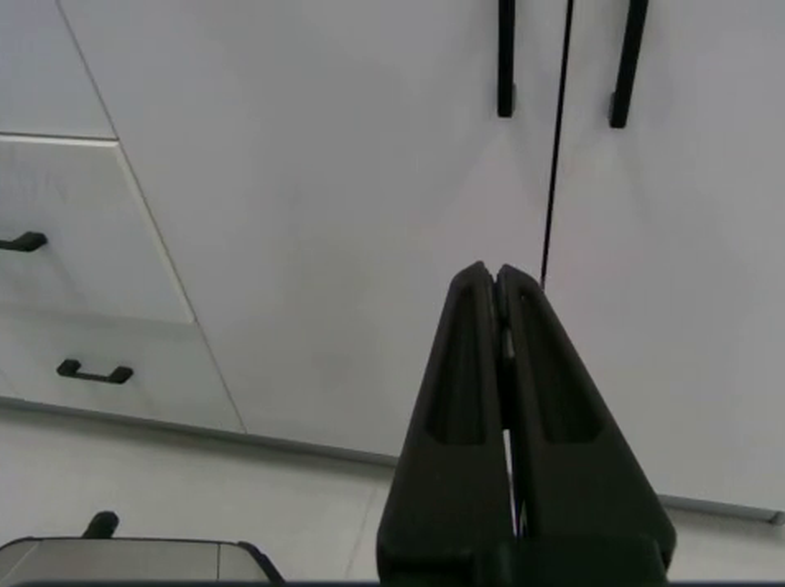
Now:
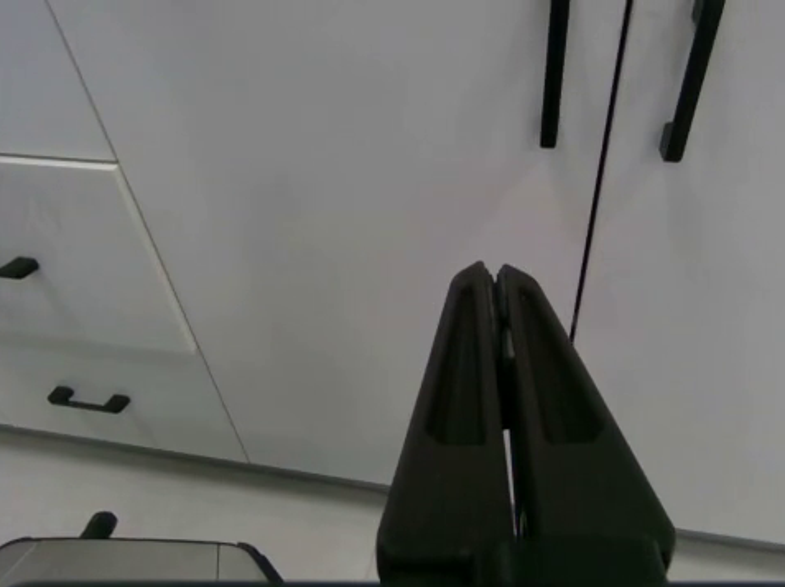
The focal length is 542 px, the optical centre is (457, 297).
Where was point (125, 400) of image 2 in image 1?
[129, 372]
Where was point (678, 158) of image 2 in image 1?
[623, 125]
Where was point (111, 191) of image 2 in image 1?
[112, 167]
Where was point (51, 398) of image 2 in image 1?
[60, 370]
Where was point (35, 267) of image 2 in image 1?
[43, 241]
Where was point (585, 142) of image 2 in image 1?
[540, 109]
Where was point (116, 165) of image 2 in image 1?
[116, 142]
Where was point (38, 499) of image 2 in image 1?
[49, 469]
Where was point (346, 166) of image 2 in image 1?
[325, 139]
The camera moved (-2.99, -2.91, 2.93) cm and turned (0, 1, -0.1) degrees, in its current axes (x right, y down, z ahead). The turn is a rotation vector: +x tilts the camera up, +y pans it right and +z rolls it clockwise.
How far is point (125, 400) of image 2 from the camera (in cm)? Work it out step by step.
Same point in image 1: (129, 372)
Lens distortion: small
Corrected for the turn = (129, 372) rotated by (0, -1, 0.1) degrees = (116, 372)
Disparity in y = 372 − 400 = -28 px
Pixels from centre = 372 − 297 = 75 px
Depth = (focal length × move down − pixels from centre × move ahead) ÷ disparity = (542 × (-2.91) − 75 × 2.93) ÷ (-28) = (-1577.22 − 219.75) ÷ (-28) = -1796.97 ÷ (-28) = 64.2 cm
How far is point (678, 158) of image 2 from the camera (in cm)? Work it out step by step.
Same point in image 1: (623, 125)
Lens distortion: small
Corrected for the turn = (623, 125) rotated by (0, -1, 0.1) degrees = (613, 126)
Disparity in x = 613 − 678 = -65 px
Pixels from centre = 613 − 457 = 156 px
Depth = (focal length × move right − pixels from centre × move ahead) ÷ disparity = (542 × (-2.99) − 156 × 2.93) ÷ (-65) = (-1620.58 − 457.08) ÷ (-65) = -2077.66 ÷ (-65) = 32.0 cm
